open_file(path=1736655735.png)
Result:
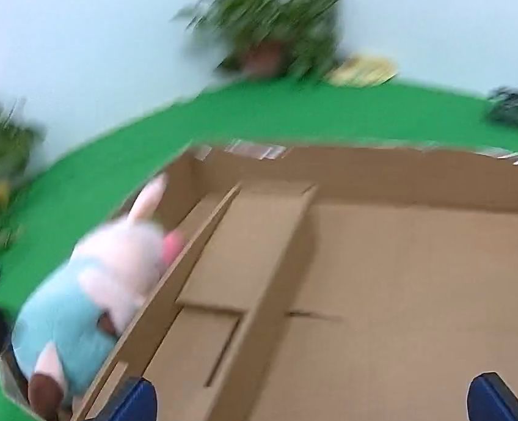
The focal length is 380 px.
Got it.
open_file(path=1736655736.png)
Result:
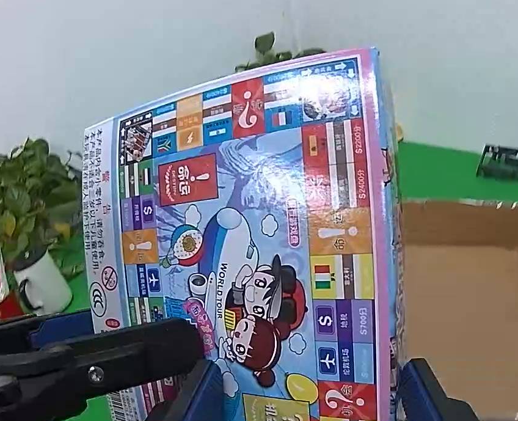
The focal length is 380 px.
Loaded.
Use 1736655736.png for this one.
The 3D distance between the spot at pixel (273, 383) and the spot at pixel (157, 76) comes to 122.7 centimetres.
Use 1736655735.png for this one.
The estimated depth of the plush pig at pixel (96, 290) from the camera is 26.5 centimetres.
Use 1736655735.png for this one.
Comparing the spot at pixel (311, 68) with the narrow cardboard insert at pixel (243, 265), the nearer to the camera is the narrow cardboard insert at pixel (243, 265).
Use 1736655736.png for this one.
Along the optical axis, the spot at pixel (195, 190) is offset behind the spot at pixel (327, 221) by 2.5 centimetres.
